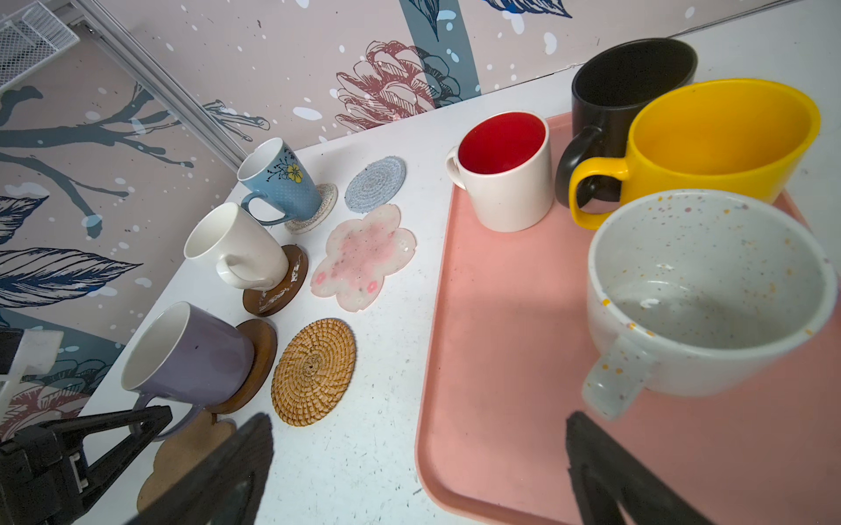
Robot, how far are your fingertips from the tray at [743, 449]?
20.8 centimetres

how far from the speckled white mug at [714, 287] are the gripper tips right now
22.3 centimetres

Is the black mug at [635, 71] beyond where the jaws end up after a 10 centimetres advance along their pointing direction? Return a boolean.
True

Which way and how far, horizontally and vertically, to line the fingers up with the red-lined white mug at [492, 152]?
8.0 centimetres right and 4.1 centimetres up

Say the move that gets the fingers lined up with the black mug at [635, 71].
18.7 centimetres right and 10.7 centimetres up

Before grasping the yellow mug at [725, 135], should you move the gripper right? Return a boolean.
True

